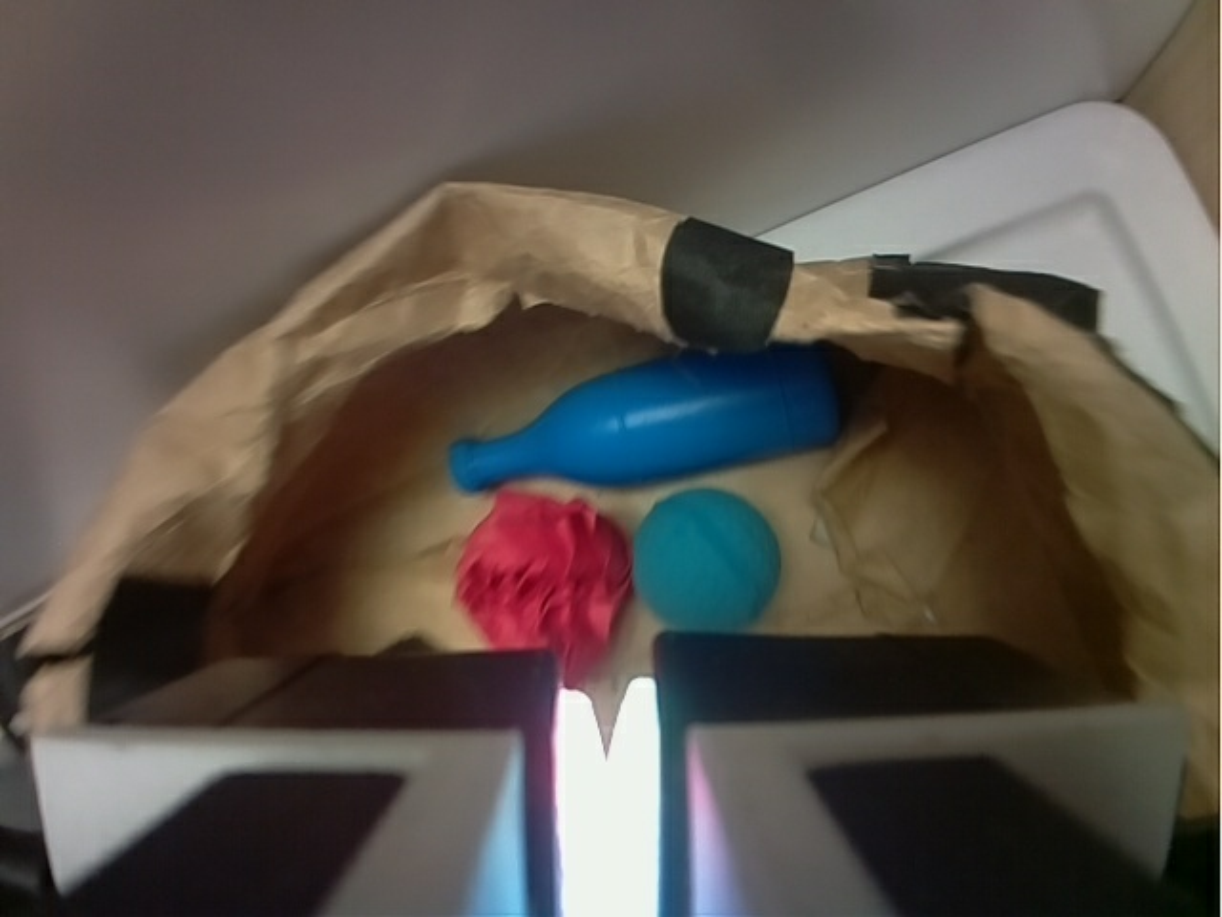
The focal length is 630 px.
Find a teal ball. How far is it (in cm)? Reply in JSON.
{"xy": [707, 558], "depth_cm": 16.4}
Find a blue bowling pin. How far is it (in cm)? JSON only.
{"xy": [650, 423], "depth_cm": 17.0}
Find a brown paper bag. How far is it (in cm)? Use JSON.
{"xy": [289, 411], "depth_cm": 12.4}
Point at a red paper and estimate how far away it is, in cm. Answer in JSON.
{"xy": [547, 575], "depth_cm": 16.8}
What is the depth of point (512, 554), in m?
0.170
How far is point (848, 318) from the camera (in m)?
0.079
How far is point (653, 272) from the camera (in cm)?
9.4
